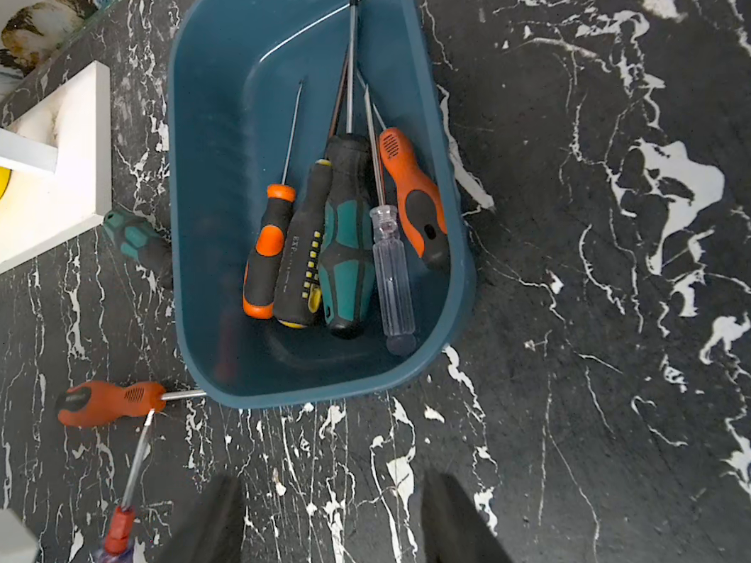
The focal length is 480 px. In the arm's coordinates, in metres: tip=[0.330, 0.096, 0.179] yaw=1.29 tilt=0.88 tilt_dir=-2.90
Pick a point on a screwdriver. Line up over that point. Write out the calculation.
Screwdriver: pixel (265, 258)
Spot straight below the gripper: (511, 423)
Gap right in the picture ≈ -0.131 m
Gap up in the picture ≈ 0.084 m
Picture right, in the arm's axes = (cos(yaw), sin(yaw)) = (cos(1.29), sin(1.29)) = (0.277, 0.961)
Picture up, in the arm's axes = (-sin(yaw), cos(yaw)) = (-0.961, 0.277)
Move = gap right × picture right + gap up × picture up = -0.131 × (0.277, 0.961) + 0.084 × (-0.961, 0.277) = (-0.117, -0.103) m
Target = tip + move = (0.330, 0.096) + (-0.117, -0.103) = (0.213, -0.007) m
Distance to move = √((-0.117)² + (-0.103)²) = 0.156 m
Lined up before the move (within 0.02 m)? 0.156 ≥ 0.02, so no
